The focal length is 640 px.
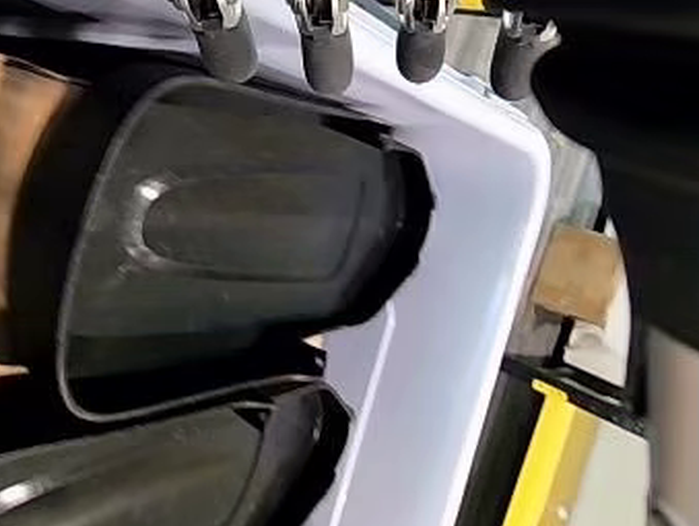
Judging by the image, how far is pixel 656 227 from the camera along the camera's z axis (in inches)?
2.60

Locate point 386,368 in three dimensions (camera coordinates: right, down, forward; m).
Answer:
(0.025, 0.069, 0.433)

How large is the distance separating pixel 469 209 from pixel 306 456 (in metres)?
0.185

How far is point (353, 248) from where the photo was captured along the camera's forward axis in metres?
0.383

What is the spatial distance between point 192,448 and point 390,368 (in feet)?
0.494

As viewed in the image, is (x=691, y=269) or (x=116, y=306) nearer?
(x=691, y=269)

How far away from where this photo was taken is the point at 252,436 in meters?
0.358

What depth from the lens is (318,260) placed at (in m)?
0.369

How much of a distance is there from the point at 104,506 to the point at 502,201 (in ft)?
0.918

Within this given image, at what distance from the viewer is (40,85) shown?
0.210 metres

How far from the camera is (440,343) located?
42.4cm

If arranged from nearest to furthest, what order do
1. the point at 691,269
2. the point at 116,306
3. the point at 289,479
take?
1. the point at 691,269
2. the point at 116,306
3. the point at 289,479

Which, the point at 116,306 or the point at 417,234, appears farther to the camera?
the point at 417,234

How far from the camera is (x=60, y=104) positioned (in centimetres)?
21.6

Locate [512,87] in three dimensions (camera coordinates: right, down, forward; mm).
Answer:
(44, -47, 169)

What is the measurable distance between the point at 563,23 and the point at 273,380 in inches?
12.01

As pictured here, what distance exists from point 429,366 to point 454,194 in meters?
0.114

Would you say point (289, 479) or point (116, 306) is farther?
point (289, 479)

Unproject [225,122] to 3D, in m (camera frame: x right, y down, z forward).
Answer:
(-0.056, -0.064, 0.291)

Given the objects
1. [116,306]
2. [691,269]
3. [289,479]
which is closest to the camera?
[691,269]

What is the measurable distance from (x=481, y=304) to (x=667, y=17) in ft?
1.214

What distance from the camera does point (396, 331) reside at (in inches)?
17.03

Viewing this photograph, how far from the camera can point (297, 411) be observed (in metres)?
0.378
